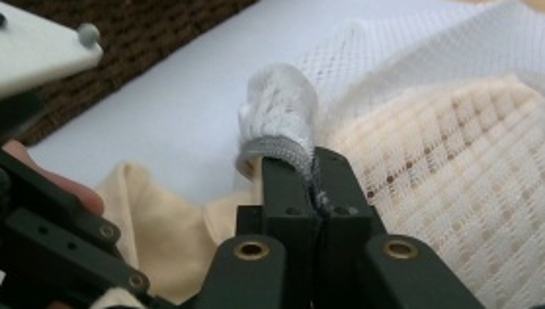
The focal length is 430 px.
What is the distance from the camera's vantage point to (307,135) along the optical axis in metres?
0.121

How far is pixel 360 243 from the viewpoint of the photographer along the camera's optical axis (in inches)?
3.13

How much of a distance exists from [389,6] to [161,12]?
208 millimetres

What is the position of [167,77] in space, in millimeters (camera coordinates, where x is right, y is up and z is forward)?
(-86, 63, 352)

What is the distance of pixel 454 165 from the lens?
15.8 cm

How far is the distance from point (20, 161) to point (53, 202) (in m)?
0.019

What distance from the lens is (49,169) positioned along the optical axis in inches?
11.12

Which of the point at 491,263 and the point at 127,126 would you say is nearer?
the point at 491,263

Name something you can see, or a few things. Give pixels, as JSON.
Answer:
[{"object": "white mesh bag", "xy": [526, 178]}]

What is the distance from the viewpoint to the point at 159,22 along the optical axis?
0.356 m

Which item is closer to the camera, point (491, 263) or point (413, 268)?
point (413, 268)

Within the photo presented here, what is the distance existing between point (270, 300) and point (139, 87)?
31.4cm

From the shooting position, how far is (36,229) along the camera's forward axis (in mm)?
131

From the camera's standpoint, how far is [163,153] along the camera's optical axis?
0.280 meters

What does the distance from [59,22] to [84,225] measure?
7.91 inches

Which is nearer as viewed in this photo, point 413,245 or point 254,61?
point 413,245

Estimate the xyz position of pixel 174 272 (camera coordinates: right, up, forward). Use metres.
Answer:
(-0.043, -0.052, 0.185)

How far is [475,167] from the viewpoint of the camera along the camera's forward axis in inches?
6.20
